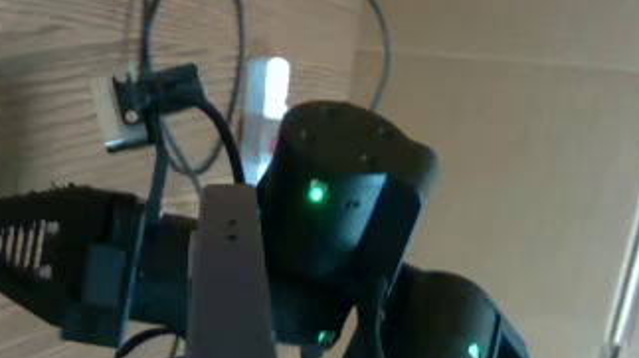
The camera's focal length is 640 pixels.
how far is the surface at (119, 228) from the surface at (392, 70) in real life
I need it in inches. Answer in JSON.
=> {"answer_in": 31.0}
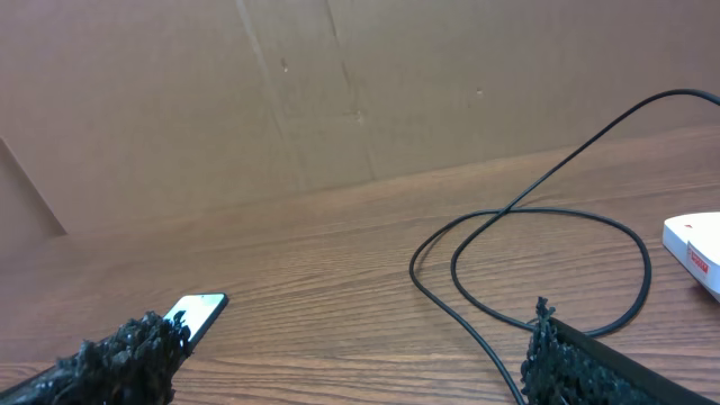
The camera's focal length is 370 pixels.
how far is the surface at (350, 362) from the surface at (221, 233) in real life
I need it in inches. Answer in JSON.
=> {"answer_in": 16.2}
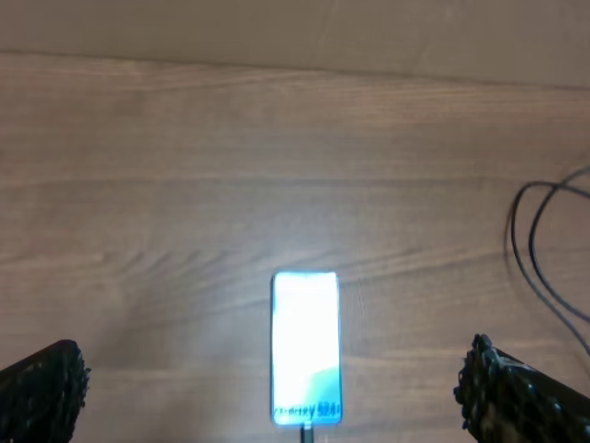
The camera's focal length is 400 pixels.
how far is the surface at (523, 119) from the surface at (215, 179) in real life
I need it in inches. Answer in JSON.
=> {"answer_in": 18.4}
